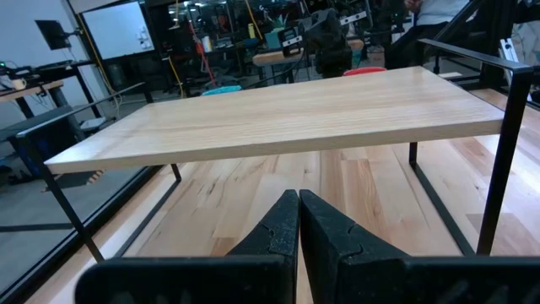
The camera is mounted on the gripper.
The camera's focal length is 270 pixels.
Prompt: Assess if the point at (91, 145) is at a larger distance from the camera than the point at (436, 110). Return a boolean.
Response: true

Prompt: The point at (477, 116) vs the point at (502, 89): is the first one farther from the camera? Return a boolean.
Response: false

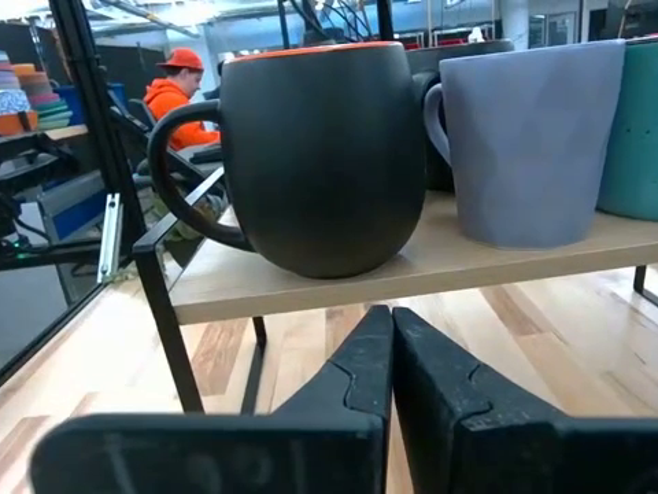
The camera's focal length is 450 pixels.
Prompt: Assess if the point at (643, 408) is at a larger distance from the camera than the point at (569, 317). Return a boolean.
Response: false

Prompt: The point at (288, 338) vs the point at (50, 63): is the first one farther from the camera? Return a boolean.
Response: false

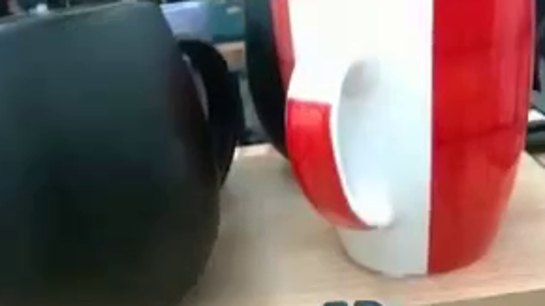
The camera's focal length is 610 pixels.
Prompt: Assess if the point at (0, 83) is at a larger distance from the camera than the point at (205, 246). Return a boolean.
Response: false

